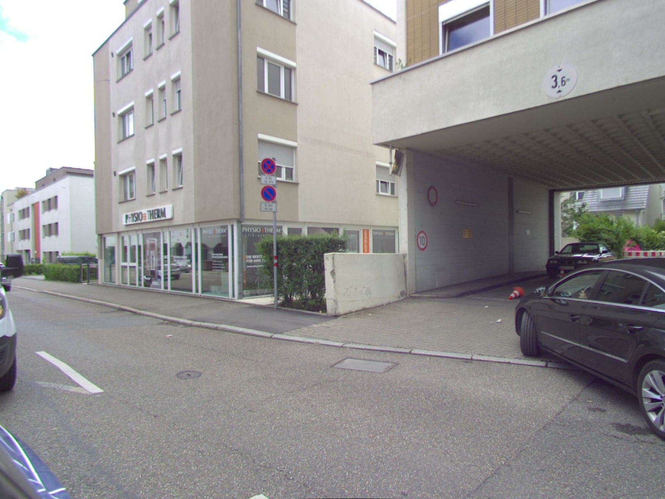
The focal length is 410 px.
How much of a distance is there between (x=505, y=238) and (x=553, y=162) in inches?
134

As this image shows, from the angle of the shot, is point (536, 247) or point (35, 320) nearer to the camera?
point (35, 320)

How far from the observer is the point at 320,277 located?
382 inches

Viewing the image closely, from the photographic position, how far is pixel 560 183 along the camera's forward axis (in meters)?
17.7

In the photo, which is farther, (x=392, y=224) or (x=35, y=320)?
(x=392, y=224)

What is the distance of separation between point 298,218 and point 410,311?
6.59 meters

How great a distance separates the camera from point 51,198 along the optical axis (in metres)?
47.4

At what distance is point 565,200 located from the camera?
23.2 metres

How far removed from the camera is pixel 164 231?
55.4 feet

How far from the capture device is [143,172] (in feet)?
58.7

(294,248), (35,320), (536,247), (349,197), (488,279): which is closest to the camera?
(294,248)

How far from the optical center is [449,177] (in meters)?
12.7

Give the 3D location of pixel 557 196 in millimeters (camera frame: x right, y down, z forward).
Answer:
(11211, -2585, 20144)

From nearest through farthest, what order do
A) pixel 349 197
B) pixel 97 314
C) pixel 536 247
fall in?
1. pixel 97 314
2. pixel 349 197
3. pixel 536 247

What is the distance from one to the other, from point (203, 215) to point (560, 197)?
1714 cm

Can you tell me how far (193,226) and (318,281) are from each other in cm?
736

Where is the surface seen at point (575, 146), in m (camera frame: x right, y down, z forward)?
(6.66, -2.75, 11.07)

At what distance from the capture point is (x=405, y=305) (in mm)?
10318

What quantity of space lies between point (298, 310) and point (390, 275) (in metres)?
2.50

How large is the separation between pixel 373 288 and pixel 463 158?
5448mm

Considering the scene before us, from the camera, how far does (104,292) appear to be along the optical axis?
1783 centimetres

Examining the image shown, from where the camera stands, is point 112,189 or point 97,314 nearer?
point 97,314

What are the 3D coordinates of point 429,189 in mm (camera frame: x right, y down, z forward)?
(2796, -1685, 11815)
